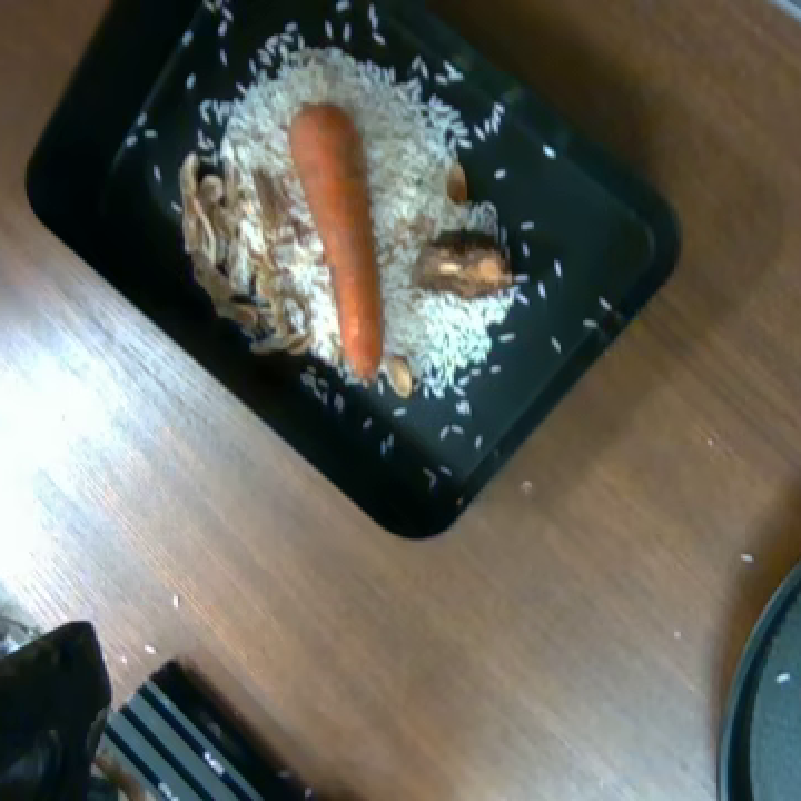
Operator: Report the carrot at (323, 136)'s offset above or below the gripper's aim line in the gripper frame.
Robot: Up by 3.8cm
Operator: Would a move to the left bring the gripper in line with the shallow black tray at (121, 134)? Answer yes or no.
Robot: Yes
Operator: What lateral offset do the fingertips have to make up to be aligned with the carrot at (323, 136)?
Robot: Left by 6.2cm
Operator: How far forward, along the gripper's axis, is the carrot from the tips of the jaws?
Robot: 26.6cm
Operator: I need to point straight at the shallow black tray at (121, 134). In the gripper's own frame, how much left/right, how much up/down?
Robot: Left by 17.8cm / up by 3.3cm
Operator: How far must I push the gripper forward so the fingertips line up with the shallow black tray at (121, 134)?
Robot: 32.4cm
